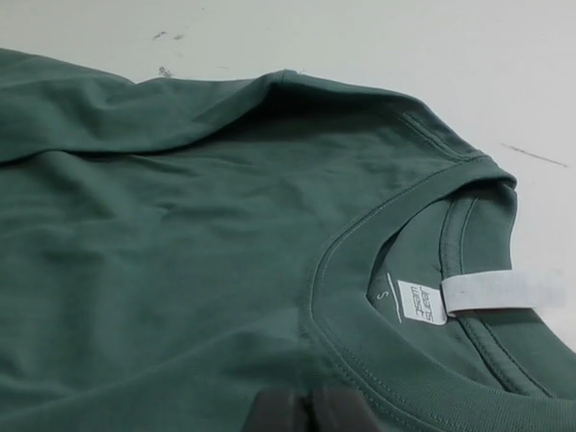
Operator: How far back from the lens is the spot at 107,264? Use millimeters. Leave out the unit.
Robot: 401
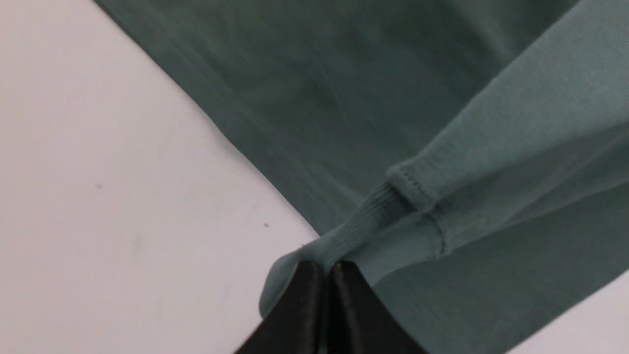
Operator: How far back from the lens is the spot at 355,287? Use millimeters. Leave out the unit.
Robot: 98
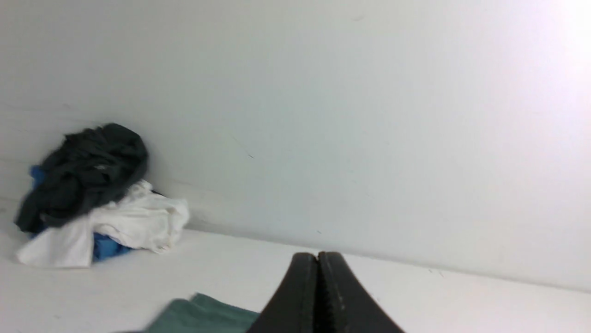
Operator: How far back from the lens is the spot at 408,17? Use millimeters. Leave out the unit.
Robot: 684
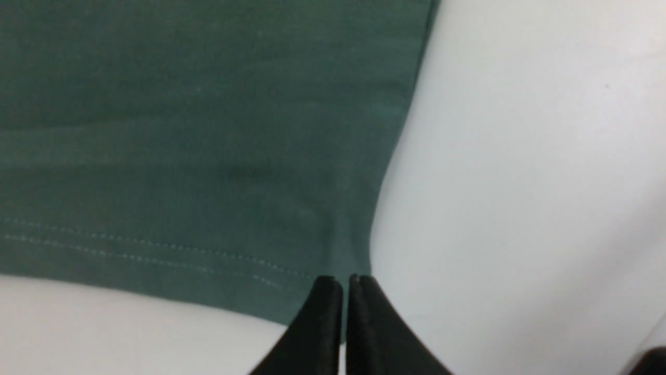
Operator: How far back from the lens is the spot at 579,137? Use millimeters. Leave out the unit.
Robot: 111
